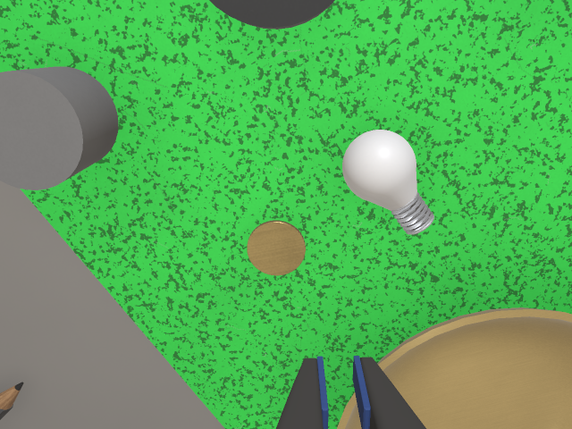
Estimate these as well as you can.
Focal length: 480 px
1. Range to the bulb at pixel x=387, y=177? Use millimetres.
153
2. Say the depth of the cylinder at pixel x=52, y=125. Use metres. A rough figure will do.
0.14
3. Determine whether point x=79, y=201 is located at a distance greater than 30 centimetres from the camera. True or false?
false
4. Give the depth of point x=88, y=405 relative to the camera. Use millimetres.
218
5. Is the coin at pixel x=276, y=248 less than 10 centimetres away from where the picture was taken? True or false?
false
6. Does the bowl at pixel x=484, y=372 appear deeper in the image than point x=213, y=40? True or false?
true
